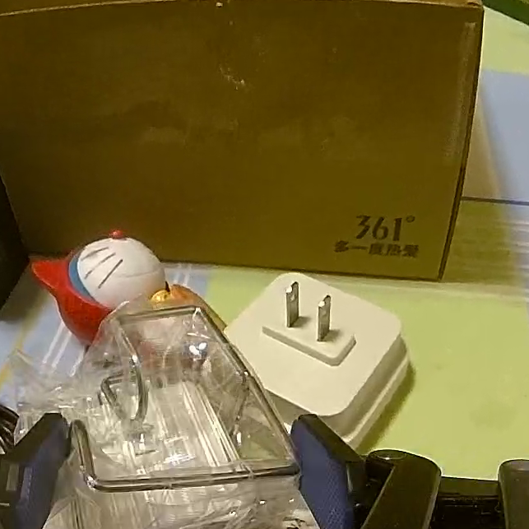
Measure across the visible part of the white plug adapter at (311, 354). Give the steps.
Real size ≈ 6.4 cm
Endpoints: (235, 319), (394, 393)
Apparent size = sqrt((394 - 235)^2 + (393 - 319)^2) = 175 px
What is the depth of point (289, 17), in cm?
19.3
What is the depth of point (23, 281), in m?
0.295
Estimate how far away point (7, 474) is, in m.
0.097
